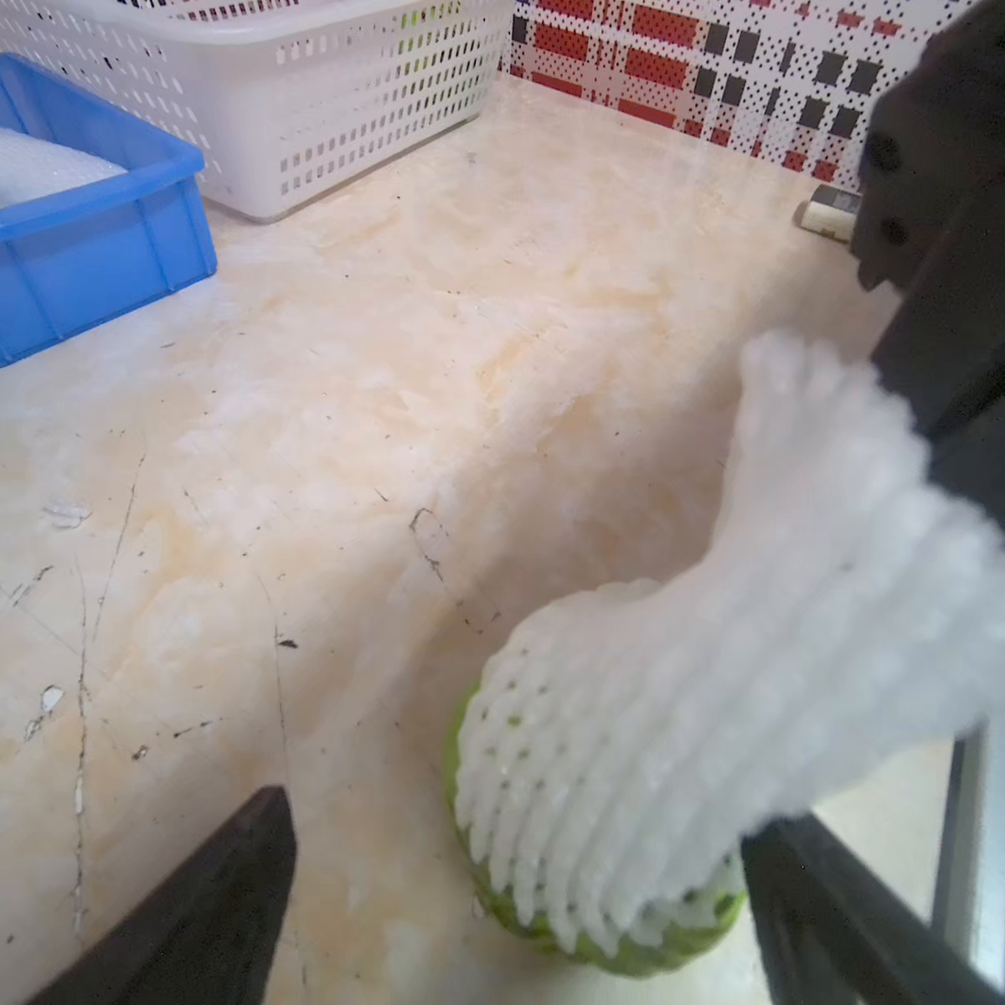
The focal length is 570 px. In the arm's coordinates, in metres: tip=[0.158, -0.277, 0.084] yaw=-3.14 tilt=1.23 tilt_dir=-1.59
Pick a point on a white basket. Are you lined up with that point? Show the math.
White basket: at (303, 89)
Spot straight below the gripper: (494, 908)
Error right in the picture ≈ -0.122 m
Error up in the picture ≈ 0.347 m
Picture right, in the arm's axes = (cos(yaw), sin(yaw)) = (cos(-3.14), sin(-3.14)) = (-1.000, -0.002)
Picture up, in the arm's axes = (-sin(yaw), cos(yaw)) = (0.002, -1.000)
Move = error right · picture right + error up · picture up = -0.122 · (-1.000, -0.002) + 0.347 · (0.002, -1.000) = (0.123, -0.347) m
Target = tip + move = (0.158, -0.277) + (0.123, -0.347) = (0.281, -0.624) m
Distance to move = √(0.123² + (-0.347)²) = 0.368 m
Lined up (within 0.02 m)? 0.368 ≥ 0.02, so no
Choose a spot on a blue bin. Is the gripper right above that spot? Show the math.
Blue bin: at (18, 277)
Spot straight below the gripper: (494, 908)
Error right in the picture ≈ -0.217 m
Error up in the picture ≈ 0.205 m
Picture right, in the arm's axes = (cos(yaw), sin(yaw)) = (cos(-3.14), sin(-3.14)) = (-1.000, -0.002)
Picture up, in the arm's axes = (-sin(yaw), cos(yaw)) = (0.002, -1.000)
Move = error right · picture right + error up · picture up = -0.217 · (-1.000, -0.002) + 0.205 · (0.002, -1.000) = (0.217, -0.205) m
Target = tip + move = (0.158, -0.277) + (0.217, -0.205) = (0.375, -0.482) m
Distance to move = √(0.217² + (-0.205)²) = 0.299 m
Lined up (within 0.02 m)? 0.299 ≥ 0.02, so no
